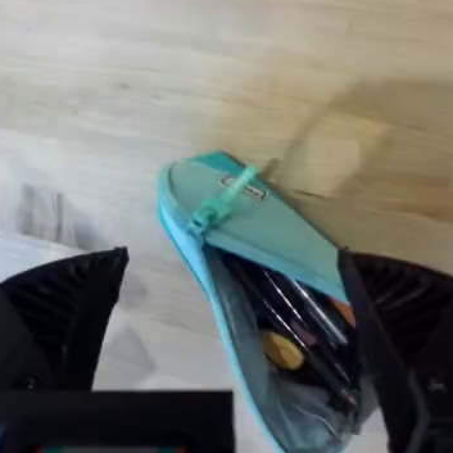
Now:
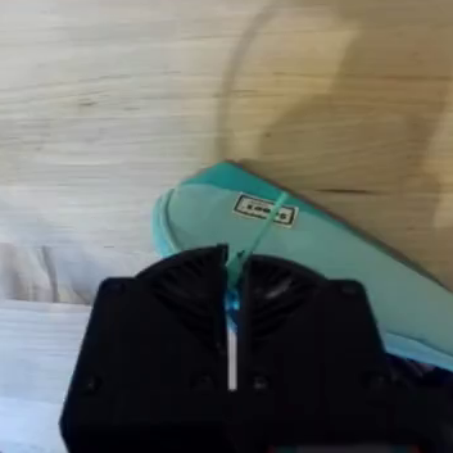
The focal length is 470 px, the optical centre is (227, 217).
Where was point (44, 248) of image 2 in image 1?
[59, 195]
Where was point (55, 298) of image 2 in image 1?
[58, 238]
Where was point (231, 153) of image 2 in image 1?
[224, 146]
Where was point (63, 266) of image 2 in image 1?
[71, 213]
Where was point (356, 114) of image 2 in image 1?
[324, 136]
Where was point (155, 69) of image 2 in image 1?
[182, 72]
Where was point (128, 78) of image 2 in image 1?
[160, 74]
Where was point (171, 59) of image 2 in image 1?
[196, 67]
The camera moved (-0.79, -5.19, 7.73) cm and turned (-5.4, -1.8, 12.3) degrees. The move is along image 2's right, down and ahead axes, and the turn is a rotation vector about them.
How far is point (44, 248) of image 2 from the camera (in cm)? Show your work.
Match in image 1: (59, 195)
Lens distortion: small
Corrected for the turn = (59, 195) rotated by (5.4, 1.8, -12.3) degrees = (69, 186)
Shift in y = 186 - 248 = -62 px
Pixels from centre = 186 - 217 = -31 px
Depth = (focal length × move down - pixels from centre × move ahead) / shift = (470 × (-5.19) - (-31) × 7.73) / (-62) = (-2439.3 - (-239.63)) / (-62) = -2199.67 / (-62) = 35.5 cm
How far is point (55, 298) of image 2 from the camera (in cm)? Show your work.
Match in image 1: (58, 238)
Lens distortion: small
Corrected for the turn = (58, 238) rotated by (5.4, 1.8, -12.3) degrees = (78, 228)
Shift in y = 228 - 298 = -70 px
Pixels from centre = 228 - 217 = 11 px
Depth = (focal length × move down - pixels from centre × move ahead) / shift = (470 × (-5.19) - 11 × 7.73) / (-70) = (-2439.3 - 85.03) / (-70) = -2524.33 / (-70) = 36.1 cm
